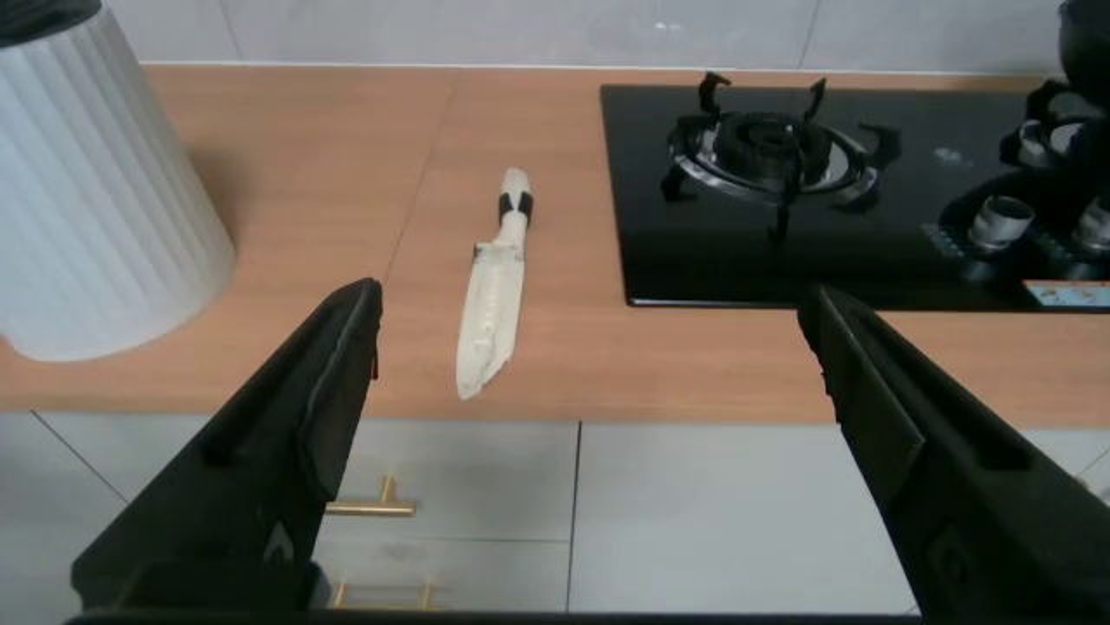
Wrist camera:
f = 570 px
How wide is the knife where the fingers would close on it?
1.6 inches wide.
need distance the knife to the holder
I'd say 9.9 inches.
